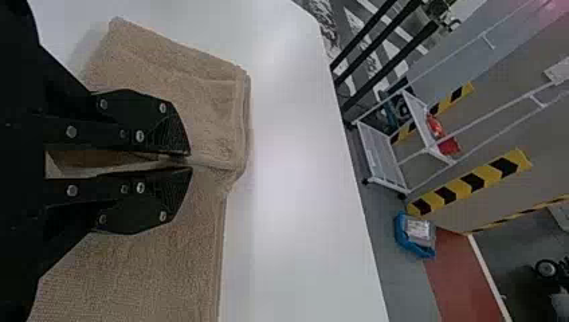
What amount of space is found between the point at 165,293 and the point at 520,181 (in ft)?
7.29

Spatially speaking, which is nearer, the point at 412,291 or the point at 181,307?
the point at 181,307

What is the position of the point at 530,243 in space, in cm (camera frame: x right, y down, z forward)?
(285.2, 98.8, 340.5)

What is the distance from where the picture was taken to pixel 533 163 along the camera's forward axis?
1674 mm

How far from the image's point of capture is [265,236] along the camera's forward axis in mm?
317

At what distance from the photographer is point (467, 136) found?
191.5 cm

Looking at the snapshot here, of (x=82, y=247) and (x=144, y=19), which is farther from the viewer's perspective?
(x=144, y=19)

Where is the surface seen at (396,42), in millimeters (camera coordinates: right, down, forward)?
(1719, -1877, 4626)

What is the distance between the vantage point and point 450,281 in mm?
2000

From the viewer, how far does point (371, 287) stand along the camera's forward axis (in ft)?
1.20

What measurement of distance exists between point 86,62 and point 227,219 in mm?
222

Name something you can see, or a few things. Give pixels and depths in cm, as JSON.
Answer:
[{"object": "towel", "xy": [207, 112], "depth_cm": 34.4}]

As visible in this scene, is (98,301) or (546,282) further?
(546,282)

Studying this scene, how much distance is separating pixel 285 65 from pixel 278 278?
38.8cm

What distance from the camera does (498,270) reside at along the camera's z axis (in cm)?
253.7

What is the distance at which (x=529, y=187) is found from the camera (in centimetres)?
187.2

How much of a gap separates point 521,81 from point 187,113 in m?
2.14

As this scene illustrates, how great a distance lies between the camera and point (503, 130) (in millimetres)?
1637
